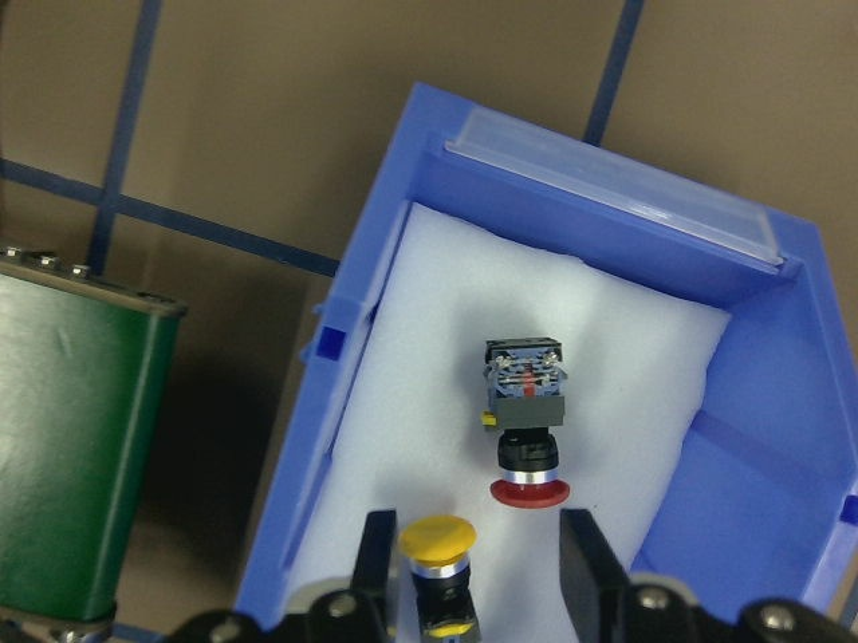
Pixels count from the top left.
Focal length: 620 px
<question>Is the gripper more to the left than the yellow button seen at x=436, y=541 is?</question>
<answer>No</answer>
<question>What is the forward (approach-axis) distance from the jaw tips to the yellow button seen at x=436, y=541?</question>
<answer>135 millimeters along the approach axis.</answer>
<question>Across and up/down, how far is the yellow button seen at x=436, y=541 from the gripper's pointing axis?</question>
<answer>The gripper should go 10 millimeters left and 64 millimeters down.</answer>
